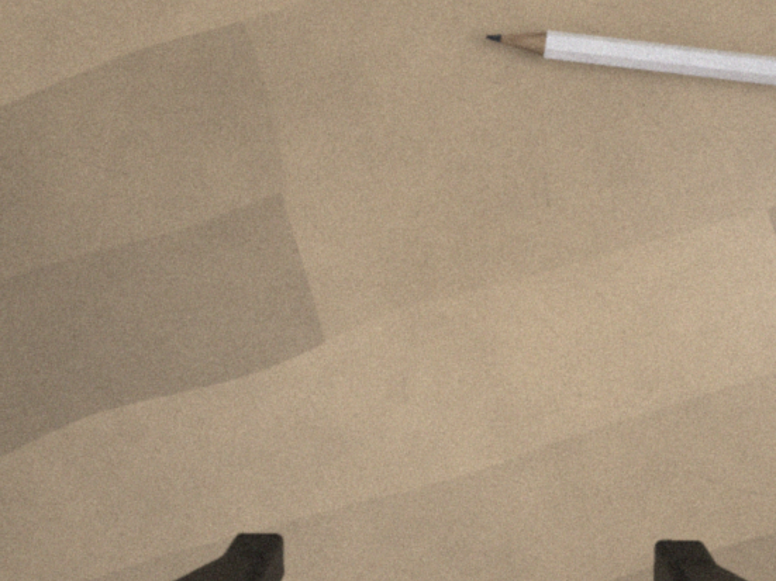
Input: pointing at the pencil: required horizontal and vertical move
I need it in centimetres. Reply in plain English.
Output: 6.6 cm to the right and 10.5 cm up, roughly.
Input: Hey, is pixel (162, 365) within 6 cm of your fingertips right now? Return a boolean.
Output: False
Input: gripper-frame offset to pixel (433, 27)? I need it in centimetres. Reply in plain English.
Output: Estimate: 1.1 cm to the left, 11.7 cm up and 10.6 cm forward.
